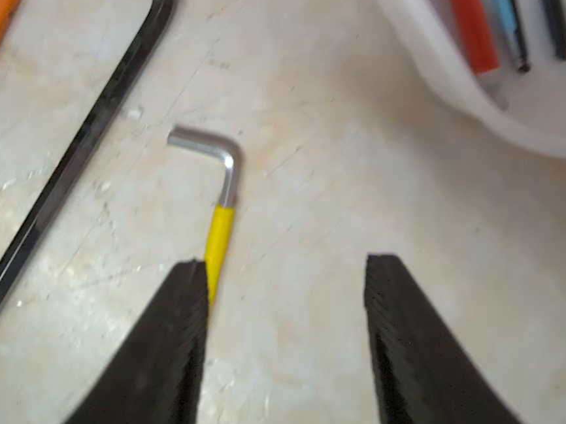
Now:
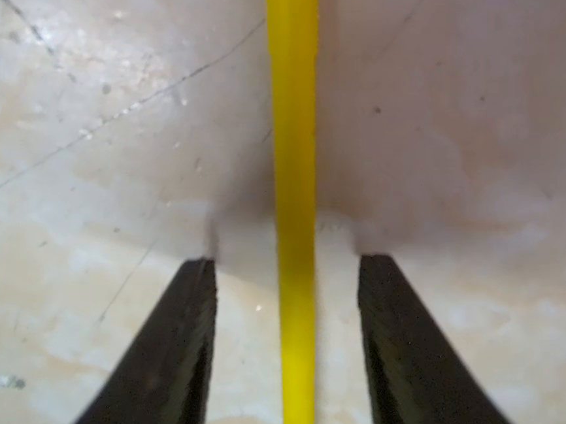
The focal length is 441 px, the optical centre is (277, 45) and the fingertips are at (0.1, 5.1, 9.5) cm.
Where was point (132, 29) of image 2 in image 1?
[150, 233]
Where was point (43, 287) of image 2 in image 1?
[48, 365]
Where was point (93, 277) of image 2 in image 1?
[78, 365]
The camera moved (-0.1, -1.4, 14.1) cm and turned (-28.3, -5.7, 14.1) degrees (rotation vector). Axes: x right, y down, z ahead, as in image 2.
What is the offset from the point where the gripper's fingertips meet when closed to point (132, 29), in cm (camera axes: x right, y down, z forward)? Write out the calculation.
In image 1: (150, 233)
Lens distortion: small, but non-square pixels can throw off triangulation
Depth by eye ≈ 8.6 cm
Right of the camera = (x − centre x) × depth ÷ focal length = (132 − 277) × 8.6 ÷ 441 = -2.8 cm
Down from the camera = (y − centre y) × depth ÷ focal length = (29 − 45) × 8.6 ÷ 441 = -0.3 cm
From the fingertips = (right, down, depth) − fingertips = (-2.8, -0.3, 8.6) − (0.1, 5.1, 9.5) = (-2.9, -5.4, -0.9) cm
Between the fingers? no
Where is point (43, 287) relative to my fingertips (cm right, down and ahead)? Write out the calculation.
In image 1: (48, 365)
Lens distortion: small, but non-square pixels can throw off triangulation
Depth by eye ≈ 10.6 cm
Right of the camera ≈ -5.7 cm
Down from the camera ≈ 5.4 cm
From the fingertips = (right, down, depth) − fingertips = (-5.7, 5.4, 10.6) − (0.1, 5.1, 9.5) = (-5.8, 0.3, 1.1) cm
Between the fingers? no
